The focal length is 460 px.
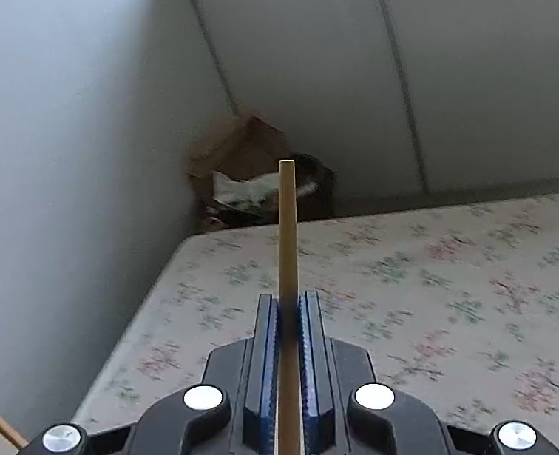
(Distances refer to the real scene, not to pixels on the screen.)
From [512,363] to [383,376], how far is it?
0.120 m

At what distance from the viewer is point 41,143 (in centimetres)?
57.7

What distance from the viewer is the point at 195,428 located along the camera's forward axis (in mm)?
71

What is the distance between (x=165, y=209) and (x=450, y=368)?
1.931ft

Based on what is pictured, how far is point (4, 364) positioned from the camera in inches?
19.47

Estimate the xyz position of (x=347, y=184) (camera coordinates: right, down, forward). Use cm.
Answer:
(15.7, -9.9, 105.5)

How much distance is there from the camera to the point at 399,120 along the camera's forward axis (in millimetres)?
918

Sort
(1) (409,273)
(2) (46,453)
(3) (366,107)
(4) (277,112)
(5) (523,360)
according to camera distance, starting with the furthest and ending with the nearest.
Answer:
1. (4) (277,112)
2. (3) (366,107)
3. (1) (409,273)
4. (5) (523,360)
5. (2) (46,453)

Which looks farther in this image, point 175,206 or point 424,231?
point 175,206

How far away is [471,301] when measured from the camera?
1.419ft

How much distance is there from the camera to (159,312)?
1.892 ft

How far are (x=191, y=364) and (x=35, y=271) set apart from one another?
10.20 inches

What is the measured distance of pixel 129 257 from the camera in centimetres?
72.8

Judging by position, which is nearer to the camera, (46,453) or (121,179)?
(46,453)

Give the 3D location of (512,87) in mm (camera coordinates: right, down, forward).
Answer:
(461, -271, 788)

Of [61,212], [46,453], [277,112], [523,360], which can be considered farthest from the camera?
[277,112]

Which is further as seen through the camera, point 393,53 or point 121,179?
point 393,53

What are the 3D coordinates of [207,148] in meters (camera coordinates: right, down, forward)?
(-0.138, -0.151, 0.860)

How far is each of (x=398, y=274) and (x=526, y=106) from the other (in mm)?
554

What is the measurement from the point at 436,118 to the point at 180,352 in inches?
27.00

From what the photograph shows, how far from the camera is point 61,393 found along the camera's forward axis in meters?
0.571

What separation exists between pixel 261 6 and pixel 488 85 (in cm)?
48.8

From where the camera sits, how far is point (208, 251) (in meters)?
0.665
